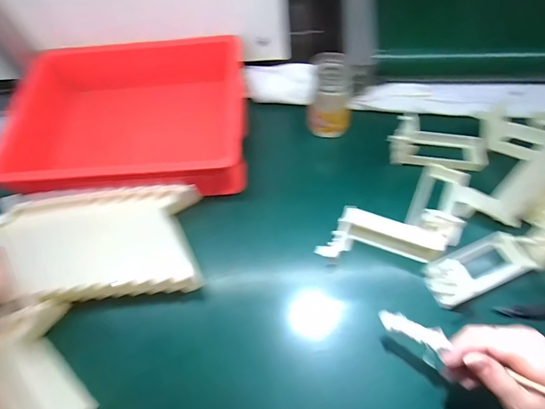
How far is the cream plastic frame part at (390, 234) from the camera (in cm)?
44.2
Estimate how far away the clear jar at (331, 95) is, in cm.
52.9
